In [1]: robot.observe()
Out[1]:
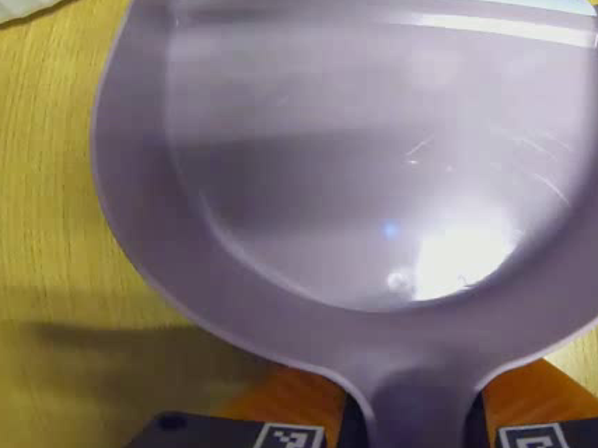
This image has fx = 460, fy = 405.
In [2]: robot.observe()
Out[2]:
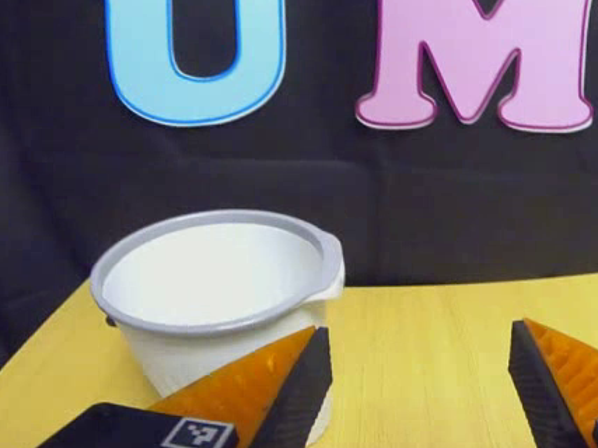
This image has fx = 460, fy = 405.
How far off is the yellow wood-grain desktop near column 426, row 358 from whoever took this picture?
Approximately 0.454 meters.
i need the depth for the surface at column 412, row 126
Approximately 0.480 meters.
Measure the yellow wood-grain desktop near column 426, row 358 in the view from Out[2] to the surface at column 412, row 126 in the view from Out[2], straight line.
Approximately 0.294 meters.
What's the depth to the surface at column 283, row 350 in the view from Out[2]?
Approximately 0.137 meters.
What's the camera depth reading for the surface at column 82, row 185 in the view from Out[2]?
Approximately 0.595 meters.
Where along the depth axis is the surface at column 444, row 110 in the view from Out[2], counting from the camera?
Approximately 0.464 meters.
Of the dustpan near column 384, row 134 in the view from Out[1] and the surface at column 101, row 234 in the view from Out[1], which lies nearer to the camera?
The dustpan near column 384, row 134 in the view from Out[1].
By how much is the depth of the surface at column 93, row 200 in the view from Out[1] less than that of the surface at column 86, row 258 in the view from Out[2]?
0.470 meters.
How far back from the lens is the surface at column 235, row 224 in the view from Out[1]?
Approximately 0.161 meters.
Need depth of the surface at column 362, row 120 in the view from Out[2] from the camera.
Approximately 0.486 meters.
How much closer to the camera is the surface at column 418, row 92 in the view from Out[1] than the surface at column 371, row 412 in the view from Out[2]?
0.237 meters.
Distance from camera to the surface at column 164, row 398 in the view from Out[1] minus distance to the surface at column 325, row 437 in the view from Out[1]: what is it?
Approximately 0.094 meters.
